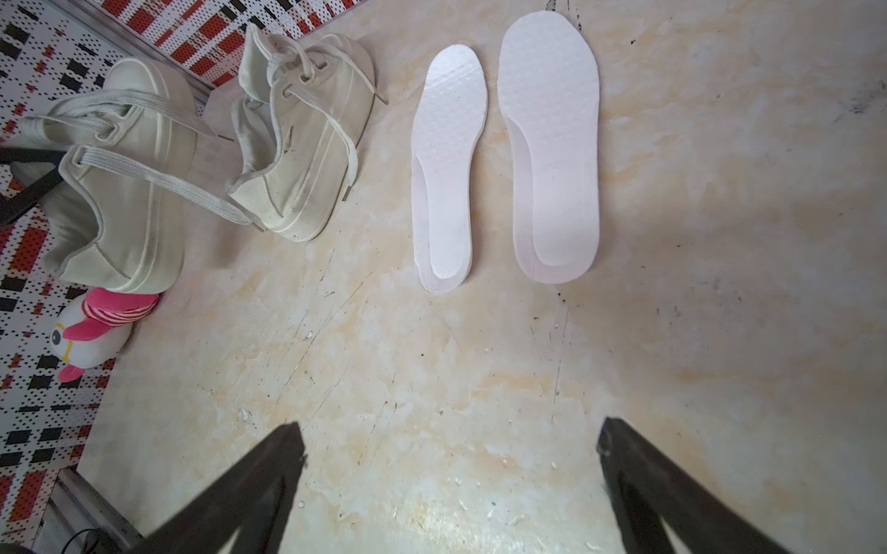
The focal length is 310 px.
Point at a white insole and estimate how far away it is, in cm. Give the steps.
Position in the image: (549, 85)
Endpoints: (512, 150), (597, 143)
Size in pixels = √((597 − 512)² + (150 − 143)²) = 85 px
Real size ≈ 6.8 cm
Depth = focal length × real size ÷ size in pixels = 310 × 6.8 ÷ 85 = 24.8 cm
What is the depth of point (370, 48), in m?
0.426
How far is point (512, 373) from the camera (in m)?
0.222
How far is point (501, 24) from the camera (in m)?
0.322
